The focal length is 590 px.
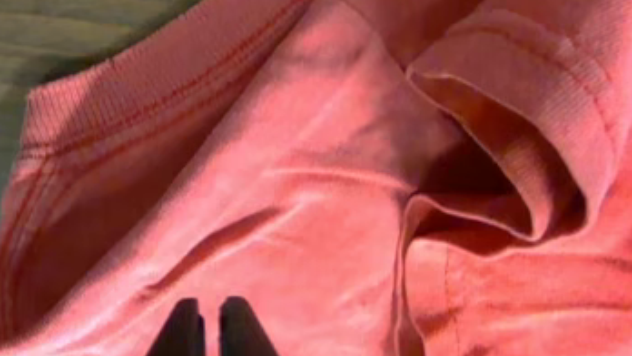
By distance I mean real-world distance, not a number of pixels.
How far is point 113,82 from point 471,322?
12.2 cm

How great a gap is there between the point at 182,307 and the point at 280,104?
7.1 centimetres

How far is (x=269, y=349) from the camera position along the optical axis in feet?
0.252

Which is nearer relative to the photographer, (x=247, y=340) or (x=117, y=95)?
(x=247, y=340)

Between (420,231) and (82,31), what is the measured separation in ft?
0.341

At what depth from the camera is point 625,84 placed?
0.455 feet

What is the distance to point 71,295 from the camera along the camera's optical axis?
145 mm

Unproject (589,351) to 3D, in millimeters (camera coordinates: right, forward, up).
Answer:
(81, 199, -51)

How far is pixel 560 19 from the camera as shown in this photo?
5.24 inches

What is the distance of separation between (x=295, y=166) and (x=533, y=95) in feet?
0.190

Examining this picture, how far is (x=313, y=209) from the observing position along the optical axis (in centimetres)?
16.1

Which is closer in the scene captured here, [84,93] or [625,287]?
[84,93]

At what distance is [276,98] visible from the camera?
0.146 meters

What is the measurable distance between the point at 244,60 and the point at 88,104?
0.041 metres

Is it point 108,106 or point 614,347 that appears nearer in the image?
point 108,106

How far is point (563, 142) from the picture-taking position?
5.29 inches

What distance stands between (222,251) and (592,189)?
3.46 inches

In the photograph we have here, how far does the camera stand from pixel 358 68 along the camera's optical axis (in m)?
0.151

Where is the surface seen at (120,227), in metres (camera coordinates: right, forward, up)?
(-0.051, 0.151, -0.013)

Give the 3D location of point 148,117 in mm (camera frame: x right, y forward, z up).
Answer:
(-43, 146, 15)

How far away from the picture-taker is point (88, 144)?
144 millimetres

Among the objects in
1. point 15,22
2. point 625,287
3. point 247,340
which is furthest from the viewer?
point 625,287

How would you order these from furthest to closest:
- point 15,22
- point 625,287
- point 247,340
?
point 625,287
point 15,22
point 247,340
